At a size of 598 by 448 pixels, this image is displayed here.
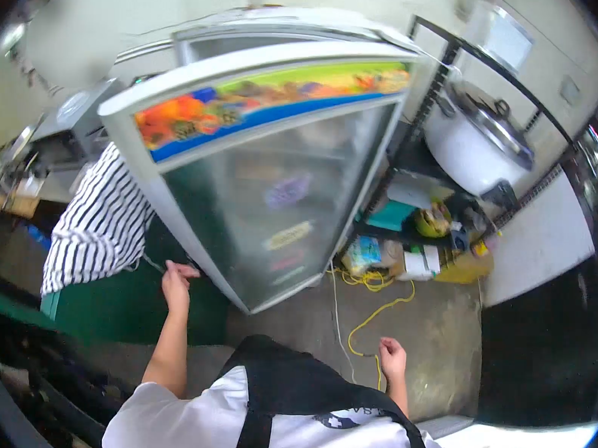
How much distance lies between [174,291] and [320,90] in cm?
43.2

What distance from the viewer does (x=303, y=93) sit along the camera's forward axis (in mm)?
251

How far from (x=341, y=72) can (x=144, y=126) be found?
9.39 inches

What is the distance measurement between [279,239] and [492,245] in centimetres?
148.1

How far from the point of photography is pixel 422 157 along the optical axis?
0.74 m

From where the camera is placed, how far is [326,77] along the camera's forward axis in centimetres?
24.4

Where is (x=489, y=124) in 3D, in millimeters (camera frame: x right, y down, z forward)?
(572, -308, 475)

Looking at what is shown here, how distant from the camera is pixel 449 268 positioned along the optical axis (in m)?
1.36

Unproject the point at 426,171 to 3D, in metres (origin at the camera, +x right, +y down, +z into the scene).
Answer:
(0.477, -0.199, 0.762)

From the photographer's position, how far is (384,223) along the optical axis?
1005 millimetres

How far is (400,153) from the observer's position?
27.97 inches

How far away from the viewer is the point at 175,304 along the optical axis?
1.280ft

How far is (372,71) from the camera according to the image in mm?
269

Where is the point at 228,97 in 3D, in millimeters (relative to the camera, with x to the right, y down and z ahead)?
(-72, -129, 205)

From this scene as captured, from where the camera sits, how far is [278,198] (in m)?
0.43
